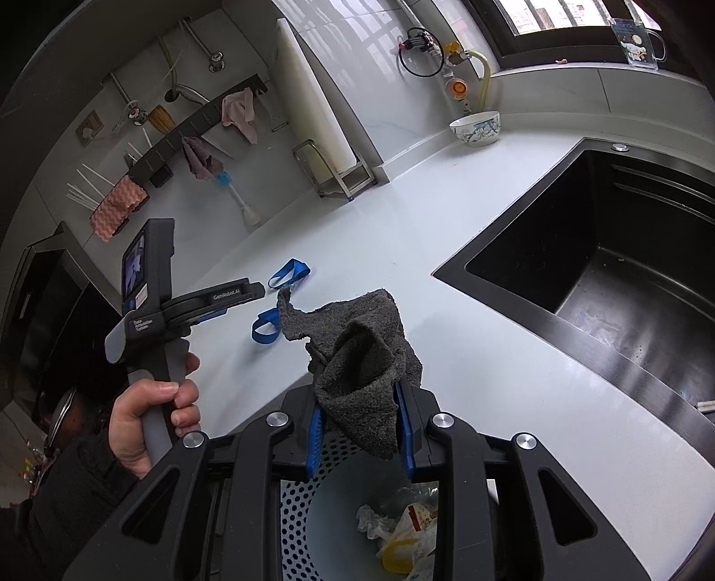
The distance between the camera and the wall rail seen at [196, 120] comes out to 487 millimeters.
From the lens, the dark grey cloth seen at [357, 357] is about 107 millimeters away.
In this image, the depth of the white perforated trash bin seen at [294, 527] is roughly 261 millimeters.
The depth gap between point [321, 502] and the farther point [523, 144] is 73 millimeters.
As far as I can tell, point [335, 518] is 322 millimeters from the camera.
